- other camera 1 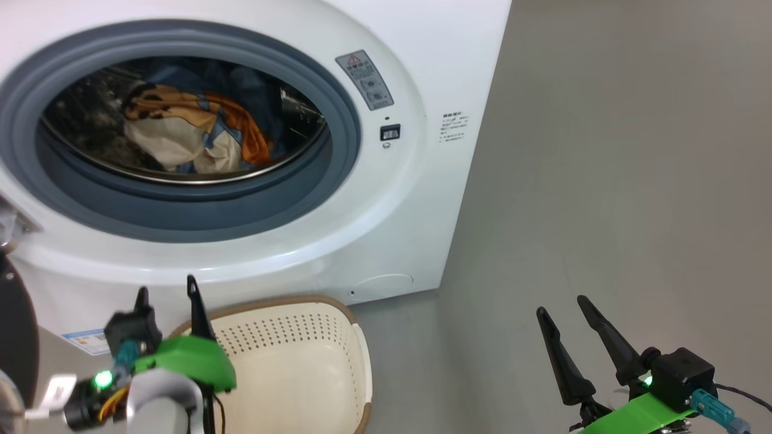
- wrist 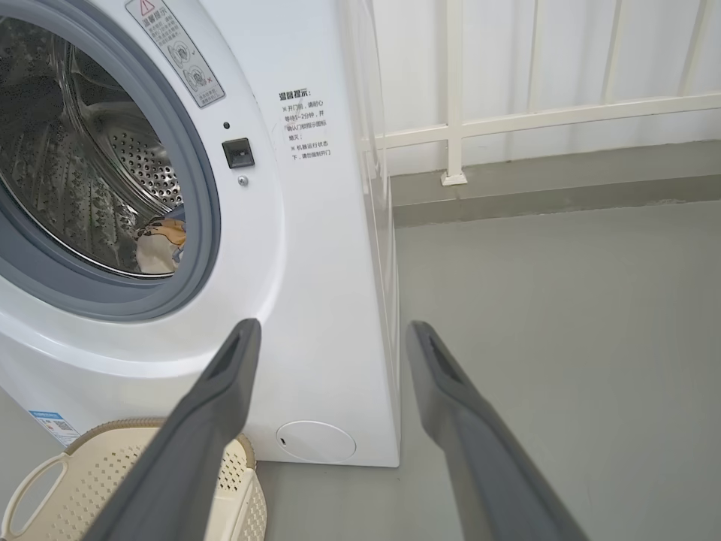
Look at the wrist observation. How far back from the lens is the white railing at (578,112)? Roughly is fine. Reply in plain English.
About 991 mm.
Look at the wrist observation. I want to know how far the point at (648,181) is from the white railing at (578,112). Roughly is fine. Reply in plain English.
Just about 242 mm.
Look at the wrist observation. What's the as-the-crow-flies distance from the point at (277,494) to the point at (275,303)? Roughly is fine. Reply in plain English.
Around 329 mm, point to point.
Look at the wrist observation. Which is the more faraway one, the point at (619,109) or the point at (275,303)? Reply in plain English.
The farther one is the point at (619,109).
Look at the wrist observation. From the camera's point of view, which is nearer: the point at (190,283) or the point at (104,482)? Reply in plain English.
Should be the point at (190,283).
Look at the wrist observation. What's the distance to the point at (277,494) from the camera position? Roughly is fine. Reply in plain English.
It's roughly 504 mm from the lens.
